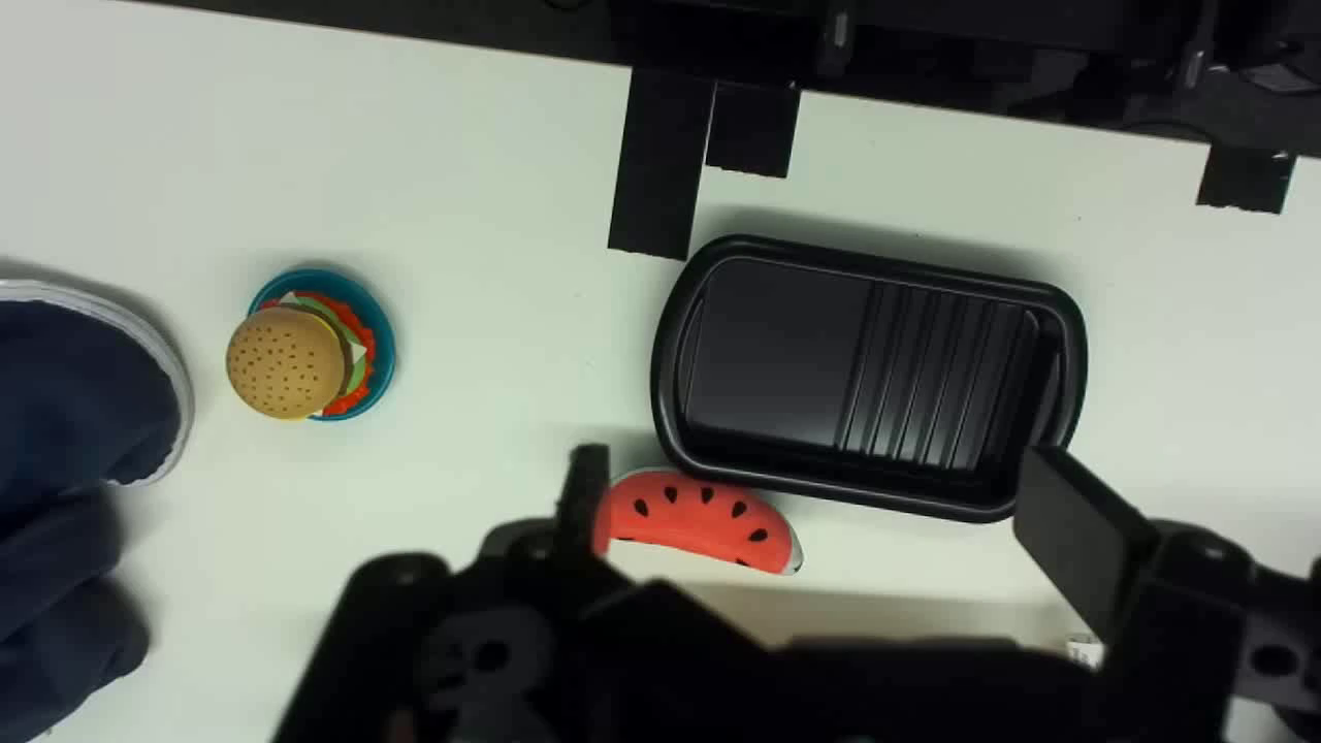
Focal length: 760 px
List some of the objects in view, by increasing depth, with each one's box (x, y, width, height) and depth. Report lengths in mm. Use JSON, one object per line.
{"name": "toy hamburger", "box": [226, 269, 168, 152], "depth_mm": 441}
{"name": "navy blue cloth", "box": [0, 300, 180, 443], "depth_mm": 467}
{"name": "blue toy plate", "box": [248, 268, 147, 154], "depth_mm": 479}
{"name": "black tray", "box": [651, 235, 435, 287], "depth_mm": 487}

